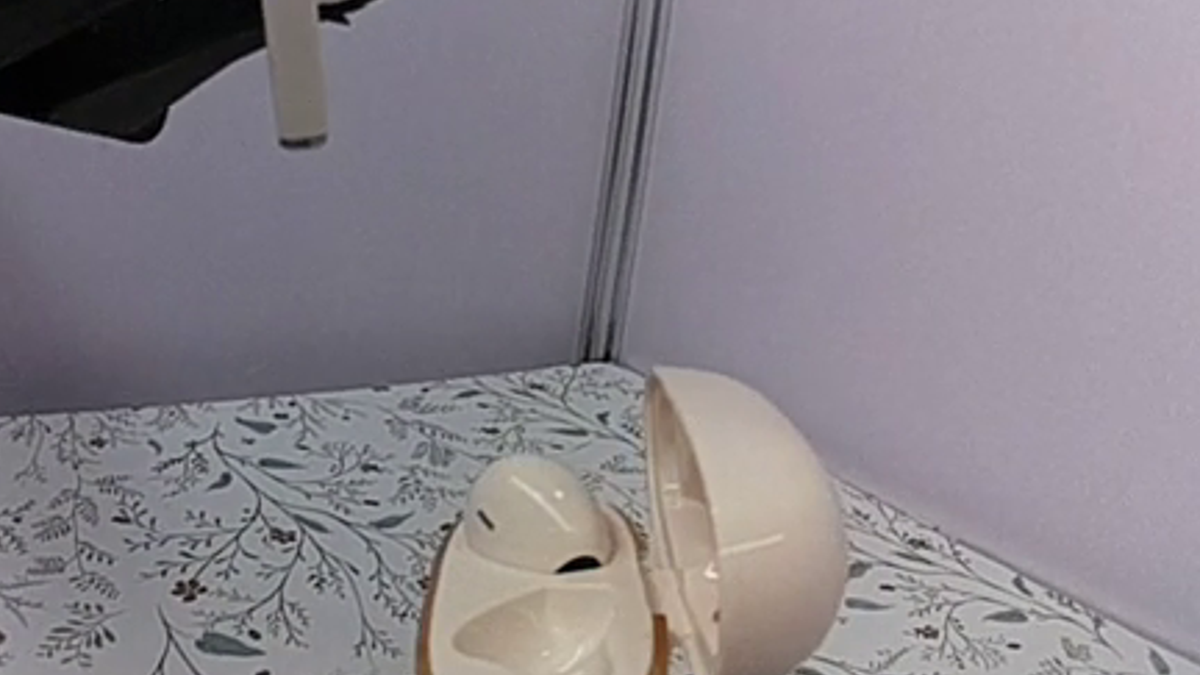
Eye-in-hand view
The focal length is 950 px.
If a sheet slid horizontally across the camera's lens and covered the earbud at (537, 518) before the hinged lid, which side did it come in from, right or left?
left
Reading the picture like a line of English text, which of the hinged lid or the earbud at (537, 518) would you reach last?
the hinged lid
